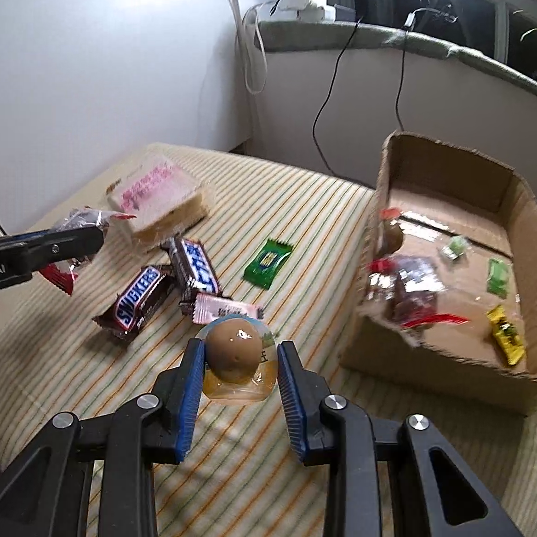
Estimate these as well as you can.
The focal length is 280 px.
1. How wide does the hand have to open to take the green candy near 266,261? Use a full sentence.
The width across the green candy near 266,261 works out to 2.3 centimetres.
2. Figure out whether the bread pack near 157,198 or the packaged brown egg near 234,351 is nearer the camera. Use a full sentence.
Of the two, the packaged brown egg near 234,351 and the bread pack near 157,198, the one nearest the camera is the packaged brown egg.
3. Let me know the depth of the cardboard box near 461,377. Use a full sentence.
The z-distance from the camera to the cardboard box near 461,377 is 10.4 centimetres.
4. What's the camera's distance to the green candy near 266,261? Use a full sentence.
Along the camera's viewing axis, the green candy near 266,261 is 22.7 centimetres out.
